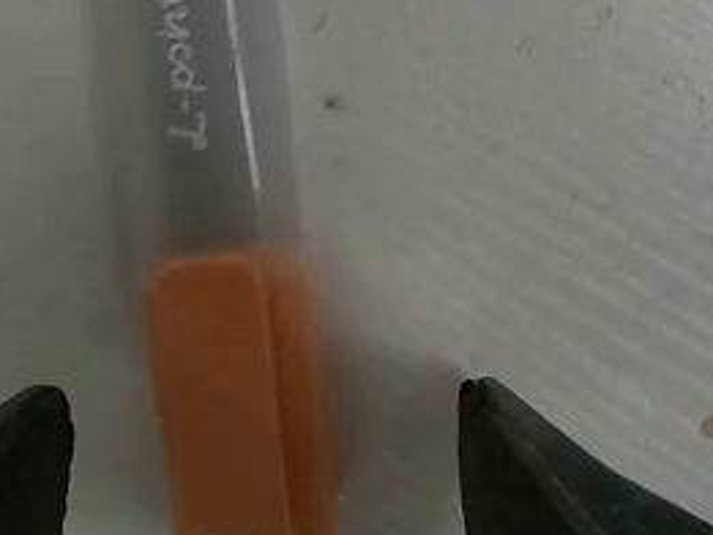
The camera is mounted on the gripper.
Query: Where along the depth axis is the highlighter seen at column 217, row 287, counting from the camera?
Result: 14.0cm
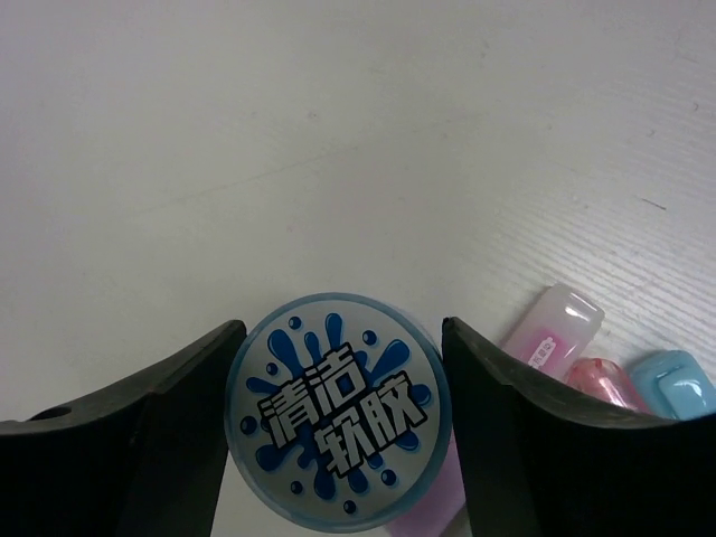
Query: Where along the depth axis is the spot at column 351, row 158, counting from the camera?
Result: 19.9cm
